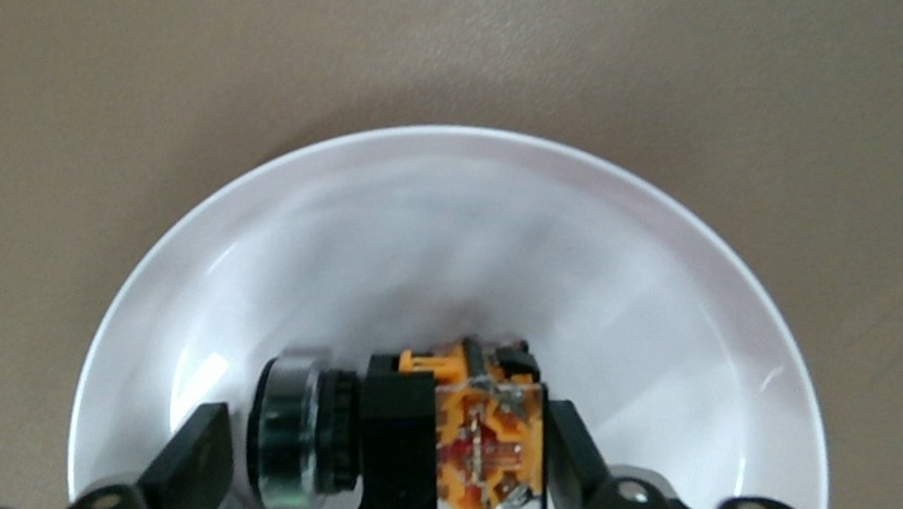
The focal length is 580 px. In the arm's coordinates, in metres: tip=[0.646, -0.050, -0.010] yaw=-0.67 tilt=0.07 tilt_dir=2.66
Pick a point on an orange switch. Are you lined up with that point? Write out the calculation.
Orange switch: pixel (428, 443)
Spot straight below the gripper: (386, 416)
Error right in the picture ≈ 0.013 m
Error up in the picture ≈ 0.009 m, after correcting for the viewing angle (in raw pixels, the point is below the landing spot)
Picture right, in the arm's axes = (cos(yaw), sin(yaw)) = (cos(-0.67), sin(-0.67)) = (0.784, -0.621)
Picture up, in the arm's axes = (-sin(yaw), cos(yaw)) = (0.621, 0.784)
Move = error right * picture right + error up * picture up = 0.013 * (0.784, -0.621) + 0.009 * (0.621, 0.784) = (0.016, -0.001) m
Target = tip + move = (0.646, -0.050) + (0.016, -0.001) = (0.662, -0.051) m
Length of the move = sqrt(0.016^2 + (-0.001)^2) = 0.016 m
Lined up (within 0.02 m)? 0.016 < 0.02, so yes
